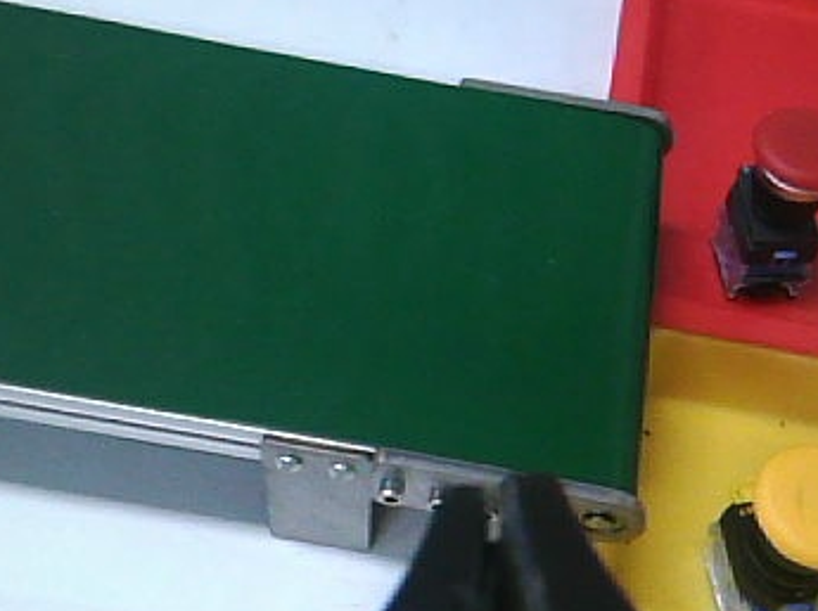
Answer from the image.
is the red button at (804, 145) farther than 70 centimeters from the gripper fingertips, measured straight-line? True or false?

false

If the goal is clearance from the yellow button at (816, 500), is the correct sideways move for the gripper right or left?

left

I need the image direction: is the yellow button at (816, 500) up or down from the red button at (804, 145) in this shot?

down

